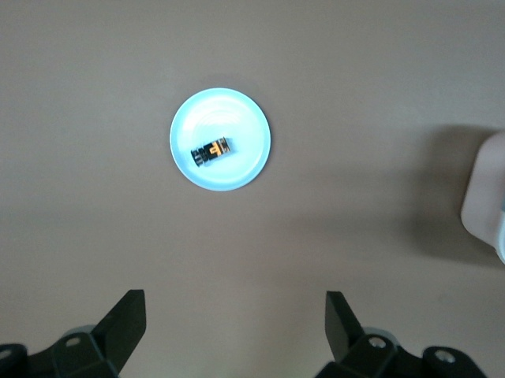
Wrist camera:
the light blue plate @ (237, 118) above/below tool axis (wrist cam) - 162 mm up
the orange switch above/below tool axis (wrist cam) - 101 mm up
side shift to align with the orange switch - 65 mm left
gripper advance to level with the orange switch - 388 mm
